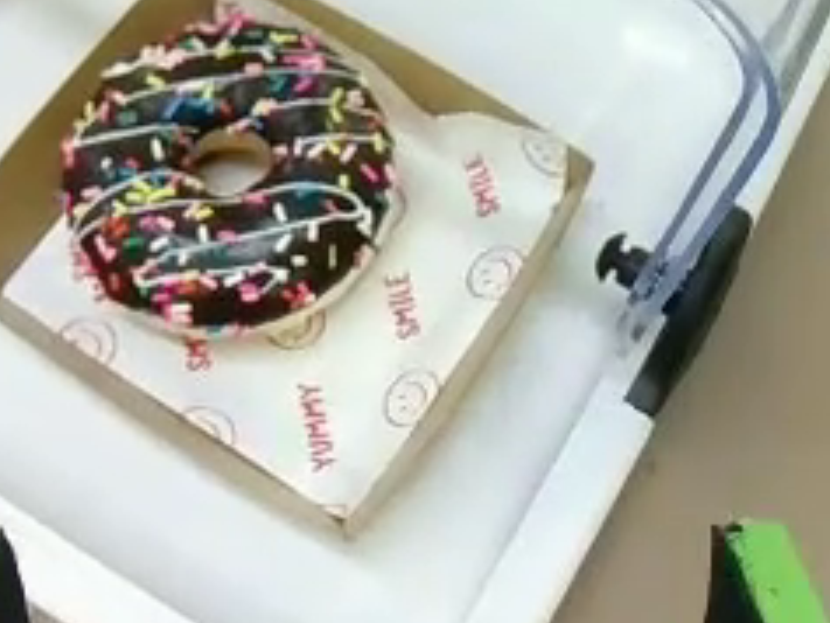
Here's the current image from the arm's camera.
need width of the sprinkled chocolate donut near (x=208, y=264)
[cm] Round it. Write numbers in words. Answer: Nine centimetres.
